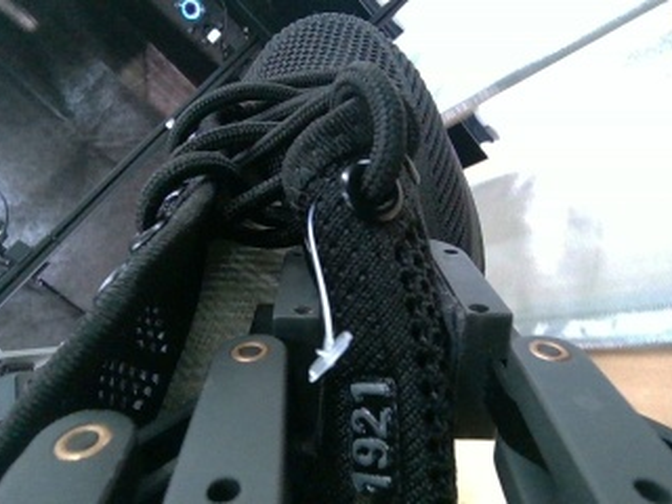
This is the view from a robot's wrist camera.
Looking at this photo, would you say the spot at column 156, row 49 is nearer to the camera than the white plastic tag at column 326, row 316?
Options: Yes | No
No
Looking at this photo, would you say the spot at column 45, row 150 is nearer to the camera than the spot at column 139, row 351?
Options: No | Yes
No
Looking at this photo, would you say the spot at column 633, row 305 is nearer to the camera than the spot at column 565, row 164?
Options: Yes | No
Yes
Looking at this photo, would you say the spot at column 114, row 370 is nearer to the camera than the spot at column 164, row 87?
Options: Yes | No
Yes
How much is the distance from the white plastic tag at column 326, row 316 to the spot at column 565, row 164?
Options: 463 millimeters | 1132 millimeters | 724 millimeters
463 millimeters
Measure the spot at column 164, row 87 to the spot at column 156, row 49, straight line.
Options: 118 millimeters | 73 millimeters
118 millimeters
